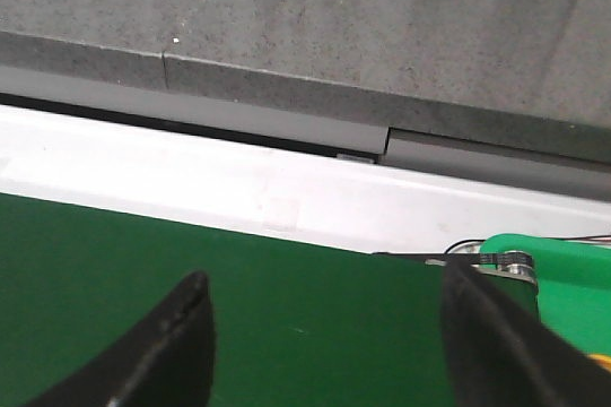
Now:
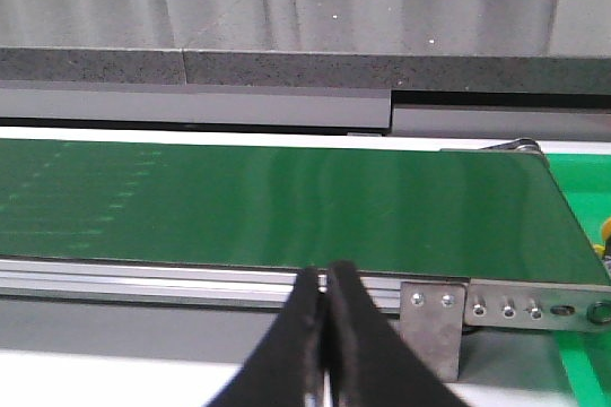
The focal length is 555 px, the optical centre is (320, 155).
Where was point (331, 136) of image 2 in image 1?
[319, 156]
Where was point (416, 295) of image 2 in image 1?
out of view
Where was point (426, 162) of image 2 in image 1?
[410, 281]
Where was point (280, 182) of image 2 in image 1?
[251, 302]
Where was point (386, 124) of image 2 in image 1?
[380, 151]
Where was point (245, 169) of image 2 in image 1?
[216, 272]
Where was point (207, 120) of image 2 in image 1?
[188, 121]
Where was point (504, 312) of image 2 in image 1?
out of view
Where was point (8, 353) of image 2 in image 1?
out of view
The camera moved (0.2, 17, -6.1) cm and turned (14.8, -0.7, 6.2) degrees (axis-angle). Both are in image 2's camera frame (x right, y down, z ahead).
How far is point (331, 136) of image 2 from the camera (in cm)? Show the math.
In image 1: (319, 156)
Lens distortion: small
Corrected for the turn = (319, 156) rotated by (-14.8, 0.7, -6.2) degrees = (334, 302)
Shift in y = 302 - 136 = 166 px
Pixels from centre = 302 - 155 = 147 px
Depth = (focal length * move down - pixels from centre * move ahead) / shift = (555 * 17 - 147 * (-6.1)) / 166 = (9435 - (-896.7)) / 166 = 10331.7 / 166 = 62.2 cm
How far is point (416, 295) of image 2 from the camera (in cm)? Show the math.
In image 1: out of view, so can't triangulate
Estimated depth: about 29.7 cm
